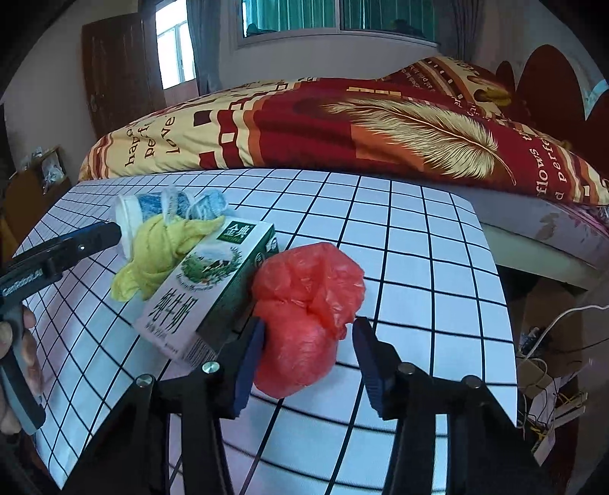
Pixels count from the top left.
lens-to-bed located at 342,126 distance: 0.311 meters.
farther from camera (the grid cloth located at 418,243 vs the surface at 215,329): The grid cloth located at 418,243.
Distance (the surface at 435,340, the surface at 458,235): 0.140 meters.
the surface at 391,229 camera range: 0.233 meters.
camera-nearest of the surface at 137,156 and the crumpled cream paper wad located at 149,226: No crumpled cream paper wad visible.
